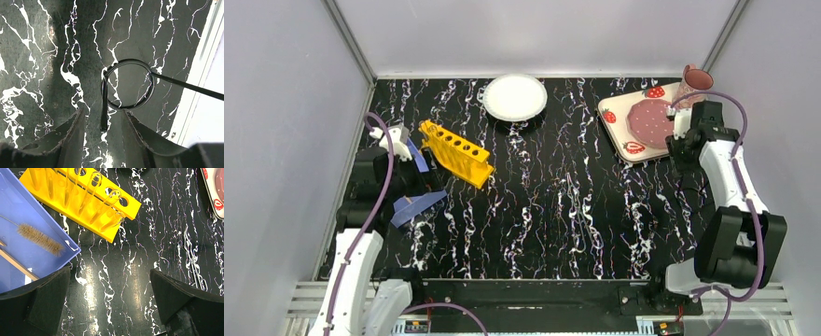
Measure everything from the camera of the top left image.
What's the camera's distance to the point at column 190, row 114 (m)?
0.320 meters

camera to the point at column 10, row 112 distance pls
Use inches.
9.7 inches

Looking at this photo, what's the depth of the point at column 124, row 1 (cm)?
22.3 centimeters

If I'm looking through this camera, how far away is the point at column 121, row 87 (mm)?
269 millimeters

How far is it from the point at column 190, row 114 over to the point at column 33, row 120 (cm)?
25.8 centimeters

